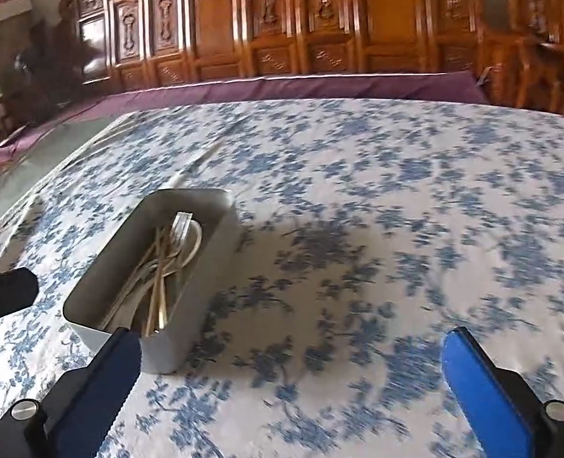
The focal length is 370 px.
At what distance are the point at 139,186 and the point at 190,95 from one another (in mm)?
876

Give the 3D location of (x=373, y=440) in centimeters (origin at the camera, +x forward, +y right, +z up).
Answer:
(23.0, 6.5, -15.1)

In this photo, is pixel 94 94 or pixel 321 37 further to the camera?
pixel 94 94

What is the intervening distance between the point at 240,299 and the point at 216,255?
0.048m

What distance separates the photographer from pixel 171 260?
0.388 m

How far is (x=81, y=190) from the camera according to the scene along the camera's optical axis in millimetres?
599

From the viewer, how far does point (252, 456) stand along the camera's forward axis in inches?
9.16

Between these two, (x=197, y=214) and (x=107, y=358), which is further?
(x=197, y=214)

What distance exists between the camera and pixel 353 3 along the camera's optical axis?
1.167 meters

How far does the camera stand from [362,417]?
0.246 m

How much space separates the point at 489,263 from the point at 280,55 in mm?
1244

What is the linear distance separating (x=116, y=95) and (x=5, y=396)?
5.344ft

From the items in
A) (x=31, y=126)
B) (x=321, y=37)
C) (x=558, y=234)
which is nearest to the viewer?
(x=558, y=234)

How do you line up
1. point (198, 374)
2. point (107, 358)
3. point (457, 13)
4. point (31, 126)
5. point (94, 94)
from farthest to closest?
1. point (94, 94)
2. point (31, 126)
3. point (457, 13)
4. point (198, 374)
5. point (107, 358)

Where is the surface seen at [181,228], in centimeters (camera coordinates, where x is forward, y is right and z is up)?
(40.2, -11.1, 0.1)

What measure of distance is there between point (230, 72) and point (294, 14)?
357 millimetres

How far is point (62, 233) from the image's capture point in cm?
49.8

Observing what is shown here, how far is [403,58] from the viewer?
3.944 feet

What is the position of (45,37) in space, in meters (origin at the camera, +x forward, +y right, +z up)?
(1.606, -1.363, 1.090)

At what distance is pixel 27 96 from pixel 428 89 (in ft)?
6.067

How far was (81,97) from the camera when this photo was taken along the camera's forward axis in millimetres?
1695

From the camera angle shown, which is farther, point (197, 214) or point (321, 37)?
point (321, 37)

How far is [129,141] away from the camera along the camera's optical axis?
2.434 feet
